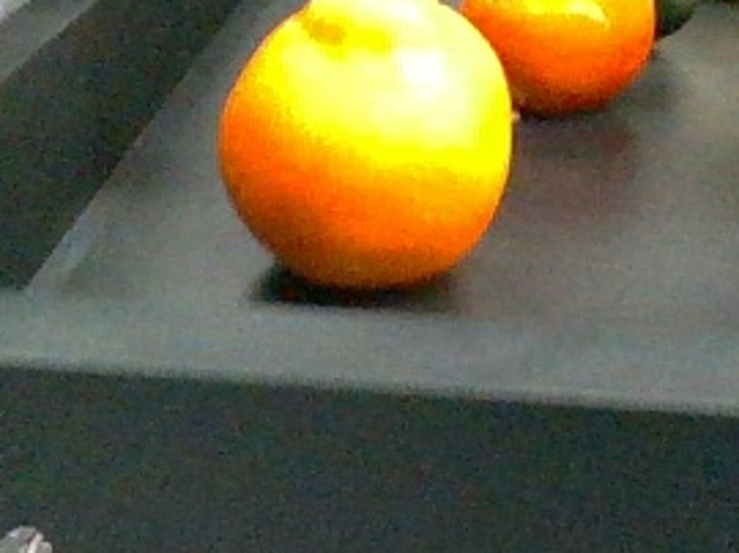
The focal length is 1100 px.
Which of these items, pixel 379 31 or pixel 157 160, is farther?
pixel 157 160

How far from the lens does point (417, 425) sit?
17.8cm

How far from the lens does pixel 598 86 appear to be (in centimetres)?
47.5

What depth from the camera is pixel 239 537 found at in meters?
0.19

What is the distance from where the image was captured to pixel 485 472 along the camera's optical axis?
180mm

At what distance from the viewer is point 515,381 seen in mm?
177

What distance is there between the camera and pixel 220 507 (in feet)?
0.61

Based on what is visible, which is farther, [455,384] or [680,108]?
[680,108]

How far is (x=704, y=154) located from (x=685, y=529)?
298 millimetres

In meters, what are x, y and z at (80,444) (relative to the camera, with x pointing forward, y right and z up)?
(0.184, -0.049, -0.029)

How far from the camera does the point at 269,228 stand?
0.31 m

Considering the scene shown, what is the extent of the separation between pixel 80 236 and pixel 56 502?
17.8 cm

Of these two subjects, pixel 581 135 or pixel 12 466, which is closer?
pixel 12 466

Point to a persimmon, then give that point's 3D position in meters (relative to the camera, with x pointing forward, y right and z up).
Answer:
[565,20], at (0.459, 0.081, 0.106)

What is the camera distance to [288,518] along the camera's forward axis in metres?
0.19

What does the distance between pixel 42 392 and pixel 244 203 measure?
0.14 meters

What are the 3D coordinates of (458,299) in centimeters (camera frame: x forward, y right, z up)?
(32.3, 2.6, -0.7)

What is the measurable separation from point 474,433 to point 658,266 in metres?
0.19
